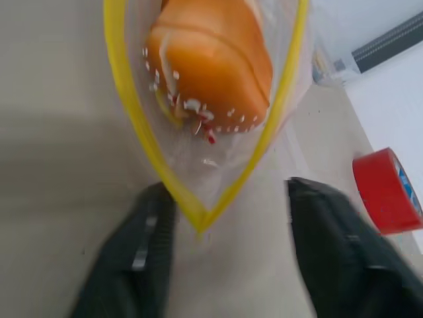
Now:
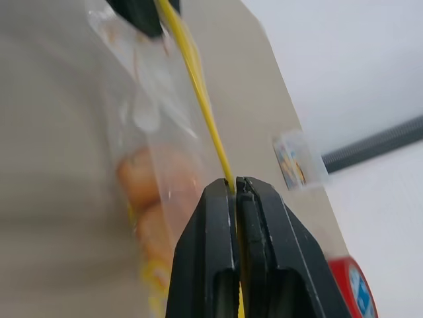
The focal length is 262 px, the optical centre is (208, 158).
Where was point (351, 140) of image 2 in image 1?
[363, 37]
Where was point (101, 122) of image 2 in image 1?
out of view
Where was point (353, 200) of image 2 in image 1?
[369, 105]
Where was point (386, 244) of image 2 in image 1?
[406, 144]
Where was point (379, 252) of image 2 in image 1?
[399, 154]
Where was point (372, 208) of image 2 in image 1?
[390, 110]
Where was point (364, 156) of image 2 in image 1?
[380, 53]
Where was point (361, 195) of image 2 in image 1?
[377, 98]
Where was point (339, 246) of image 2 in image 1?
[366, 145]
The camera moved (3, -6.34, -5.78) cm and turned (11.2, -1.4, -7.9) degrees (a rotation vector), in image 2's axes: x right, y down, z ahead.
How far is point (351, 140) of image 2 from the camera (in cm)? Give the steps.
In image 1: (363, 37)
Lens distortion: small
With the camera's turn undone = (363, 37) rotated by (-11.2, 1.4, 7.9) degrees = (373, 114)
Shift in y = 114 − 140 = -26 px
Pixels from centre = 114 − 158 = -44 px
Depth = (focal length × move down − pixels from centre × move ahead) / shift = (262 × (-6.34) − (-44) × (-5.78)) / (-26) = (-1661.08 − 254.32) / (-26) = -1915.4 / (-26) = 73.7 cm
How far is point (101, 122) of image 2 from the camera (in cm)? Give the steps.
In image 1: out of view, so can't triangulate
Depth ≈ 19.3 cm
